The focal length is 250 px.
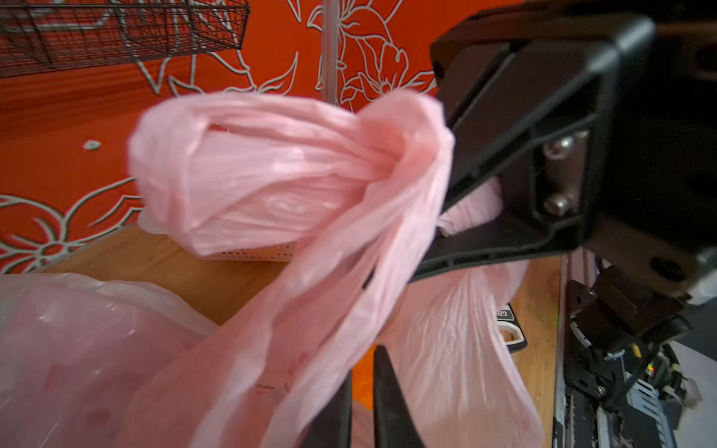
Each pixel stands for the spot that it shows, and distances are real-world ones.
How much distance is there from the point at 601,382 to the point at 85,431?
0.608 m

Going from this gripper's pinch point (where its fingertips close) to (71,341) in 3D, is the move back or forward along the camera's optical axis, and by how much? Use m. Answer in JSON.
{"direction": "forward", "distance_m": 0.175}

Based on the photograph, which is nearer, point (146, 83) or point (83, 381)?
point (83, 381)

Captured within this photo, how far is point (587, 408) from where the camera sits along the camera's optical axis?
1.085 feet

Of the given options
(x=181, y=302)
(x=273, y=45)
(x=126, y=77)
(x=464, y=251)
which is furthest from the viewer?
(x=273, y=45)

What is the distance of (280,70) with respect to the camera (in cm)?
65.0

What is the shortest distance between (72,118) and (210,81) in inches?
8.82

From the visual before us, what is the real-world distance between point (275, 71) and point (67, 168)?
441 millimetres

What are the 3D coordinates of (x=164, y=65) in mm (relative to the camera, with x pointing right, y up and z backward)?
(-351, 250, -442)

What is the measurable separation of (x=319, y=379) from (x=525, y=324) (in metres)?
0.446

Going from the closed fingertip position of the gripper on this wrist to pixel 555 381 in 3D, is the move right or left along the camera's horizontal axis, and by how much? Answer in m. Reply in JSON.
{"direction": "right", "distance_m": 0.267}

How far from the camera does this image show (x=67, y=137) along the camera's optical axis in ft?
1.245

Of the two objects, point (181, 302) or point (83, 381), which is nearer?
point (83, 381)

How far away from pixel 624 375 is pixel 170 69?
863 mm

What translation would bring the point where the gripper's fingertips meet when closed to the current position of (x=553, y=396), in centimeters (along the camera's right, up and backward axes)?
(25.3, -17.3, -23.8)

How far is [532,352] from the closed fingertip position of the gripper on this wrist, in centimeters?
39.6

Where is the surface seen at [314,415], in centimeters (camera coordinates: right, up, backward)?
(-1.3, -4.8, -6.5)

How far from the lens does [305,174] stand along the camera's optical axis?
0.210 ft

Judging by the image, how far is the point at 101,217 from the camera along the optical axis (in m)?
0.452

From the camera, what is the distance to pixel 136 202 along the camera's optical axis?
48.9cm

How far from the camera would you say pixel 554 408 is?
0.325 metres

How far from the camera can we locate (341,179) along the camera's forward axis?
0.222 ft

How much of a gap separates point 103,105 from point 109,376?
14.85 inches

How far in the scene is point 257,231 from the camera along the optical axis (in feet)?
0.220

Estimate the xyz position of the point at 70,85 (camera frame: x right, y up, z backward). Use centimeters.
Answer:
(-42.3, 17.7, -36.2)

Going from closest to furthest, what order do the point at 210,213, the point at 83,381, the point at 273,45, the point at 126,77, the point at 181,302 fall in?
the point at 210,213, the point at 83,381, the point at 181,302, the point at 126,77, the point at 273,45

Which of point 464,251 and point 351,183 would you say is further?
point 464,251
